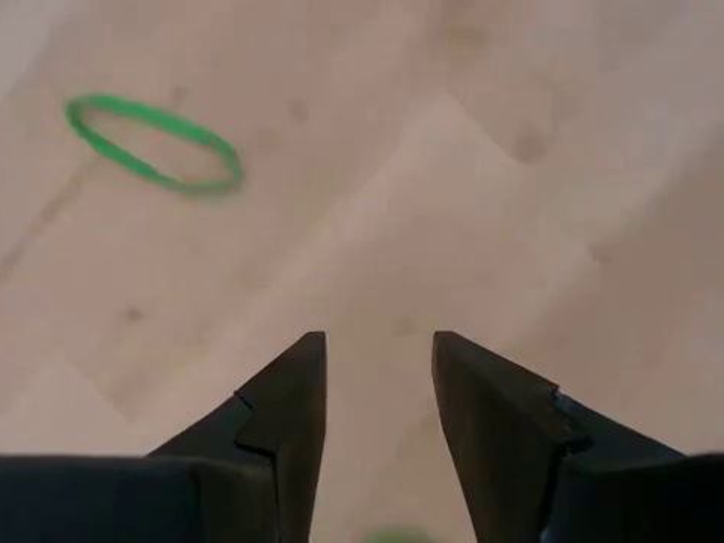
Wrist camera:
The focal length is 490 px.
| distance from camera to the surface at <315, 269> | 207 mm |
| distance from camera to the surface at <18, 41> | 206 mm |
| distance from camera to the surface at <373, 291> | 207 mm |
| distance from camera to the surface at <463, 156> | 208 mm |
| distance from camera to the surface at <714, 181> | 209 mm |
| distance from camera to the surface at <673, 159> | 209 mm |
